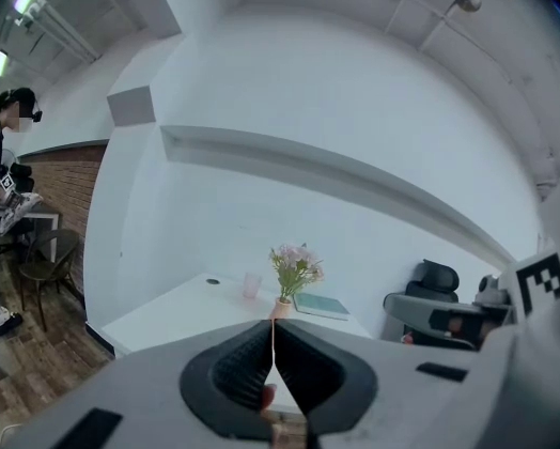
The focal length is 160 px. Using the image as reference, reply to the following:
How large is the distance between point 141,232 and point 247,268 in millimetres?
644

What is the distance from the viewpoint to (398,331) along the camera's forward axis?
2.633 feet

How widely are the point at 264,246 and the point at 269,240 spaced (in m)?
0.043

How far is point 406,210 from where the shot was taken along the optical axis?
2.785 ft

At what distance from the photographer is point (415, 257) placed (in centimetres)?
83.4

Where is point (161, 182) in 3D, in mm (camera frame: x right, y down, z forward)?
(-702, -266, 819)

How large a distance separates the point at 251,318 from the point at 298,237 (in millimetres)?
458

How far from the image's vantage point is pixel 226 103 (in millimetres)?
697

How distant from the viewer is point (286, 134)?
69.1cm

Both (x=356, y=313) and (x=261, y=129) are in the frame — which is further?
(x=356, y=313)

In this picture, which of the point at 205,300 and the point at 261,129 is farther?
the point at 261,129

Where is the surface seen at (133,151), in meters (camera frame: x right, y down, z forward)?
(-0.782, -0.416, 0.642)

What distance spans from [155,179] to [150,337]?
33.26 inches

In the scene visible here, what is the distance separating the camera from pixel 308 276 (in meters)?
0.425

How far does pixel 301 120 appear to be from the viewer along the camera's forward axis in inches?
27.46

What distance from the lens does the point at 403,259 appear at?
32.70 inches

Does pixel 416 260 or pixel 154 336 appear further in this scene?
pixel 416 260

